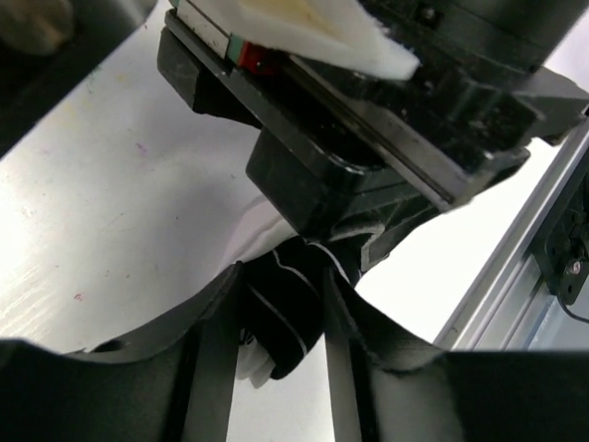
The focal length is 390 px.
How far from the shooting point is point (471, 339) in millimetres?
253

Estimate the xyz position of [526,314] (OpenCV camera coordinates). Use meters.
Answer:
(0.175, 0.070, 0.288)

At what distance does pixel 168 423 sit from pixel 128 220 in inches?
3.85

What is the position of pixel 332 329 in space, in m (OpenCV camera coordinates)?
(0.010, 0.028, 0.102)

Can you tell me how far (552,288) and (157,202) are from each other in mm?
301

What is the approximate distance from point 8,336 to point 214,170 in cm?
9.2

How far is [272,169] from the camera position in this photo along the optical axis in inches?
2.72

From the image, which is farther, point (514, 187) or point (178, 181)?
point (514, 187)

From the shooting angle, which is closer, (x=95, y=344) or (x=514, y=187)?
(x=95, y=344)

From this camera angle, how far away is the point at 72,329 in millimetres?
135

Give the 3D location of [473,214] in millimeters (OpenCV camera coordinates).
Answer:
(119, -4, 257)

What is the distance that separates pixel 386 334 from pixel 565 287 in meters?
0.292

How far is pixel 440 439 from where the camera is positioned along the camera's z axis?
3.4 cm

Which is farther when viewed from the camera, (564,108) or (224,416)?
(224,416)

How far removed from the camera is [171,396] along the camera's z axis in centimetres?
6.4

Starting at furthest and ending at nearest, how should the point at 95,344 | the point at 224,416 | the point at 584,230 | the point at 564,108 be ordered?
the point at 584,230
the point at 95,344
the point at 224,416
the point at 564,108

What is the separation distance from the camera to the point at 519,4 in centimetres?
6.8

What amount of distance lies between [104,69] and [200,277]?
0.086m

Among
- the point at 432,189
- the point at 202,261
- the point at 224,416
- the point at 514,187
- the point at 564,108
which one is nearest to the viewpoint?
the point at 432,189

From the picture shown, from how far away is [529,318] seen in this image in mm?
290

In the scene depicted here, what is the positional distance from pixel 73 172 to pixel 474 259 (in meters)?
0.236

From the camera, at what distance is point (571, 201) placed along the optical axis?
307 millimetres

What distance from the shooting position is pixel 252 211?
17.1cm
